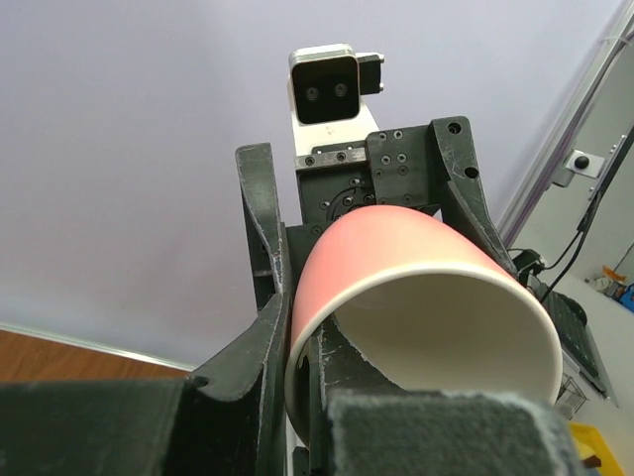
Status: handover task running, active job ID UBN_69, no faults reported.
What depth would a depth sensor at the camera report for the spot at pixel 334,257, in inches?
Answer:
I'd estimate 5.1 inches.
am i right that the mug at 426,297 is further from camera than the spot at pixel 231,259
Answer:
No.
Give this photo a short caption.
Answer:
Robot grippers holding a pink cup
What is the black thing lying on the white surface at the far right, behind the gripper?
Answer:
a laptop or keyboard
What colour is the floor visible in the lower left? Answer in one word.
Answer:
brown
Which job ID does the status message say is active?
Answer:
UBN_69
